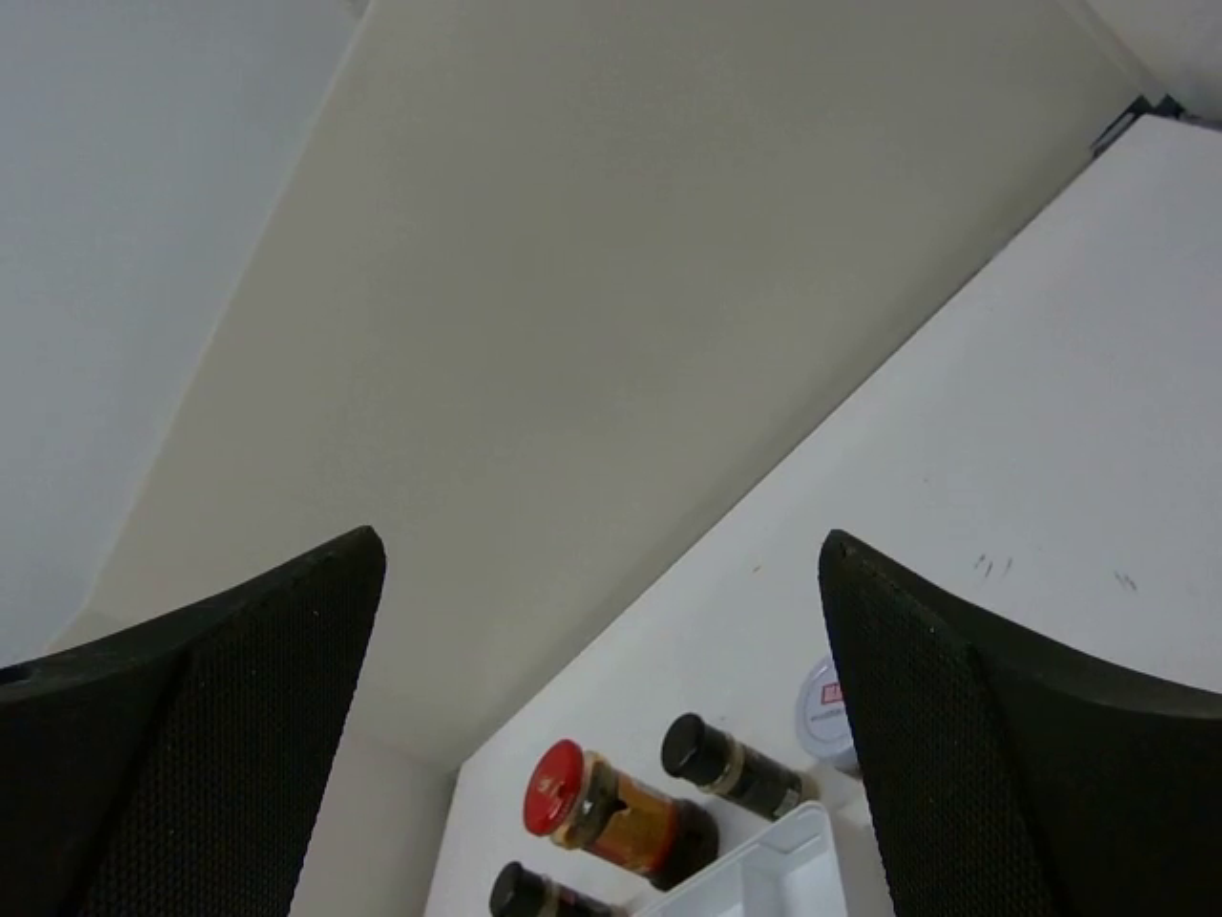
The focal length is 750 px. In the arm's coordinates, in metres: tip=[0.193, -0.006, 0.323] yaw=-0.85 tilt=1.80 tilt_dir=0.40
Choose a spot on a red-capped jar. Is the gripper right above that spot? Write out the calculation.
Red-capped jar: pixel (611, 812)
Where the gripper would land: right of the picture
Gap right in the picture ≈ -0.299 m
Gap up in the picture ≈ 0.213 m
Picture right, in the arm's axes = (cos(yaw), sin(yaw)) = (cos(-0.85), sin(-0.85)) = (0.660, -0.751)
Picture up, in the arm's axes = (-sin(yaw), cos(yaw)) = (0.751, 0.660)
Move = gap right × picture right + gap up × picture up = -0.299 × (0.660, -0.751) + 0.213 × (0.751, 0.660) = (-0.037, 0.365) m
Goal = tip + move = (0.193, -0.006) + (-0.037, 0.365) = (0.156, 0.359) m
Distance to move = √((-0.037)² + 0.365²) = 0.367 m
Lined up (within 0.02 m)? 0.367 ≥ 0.02, so no
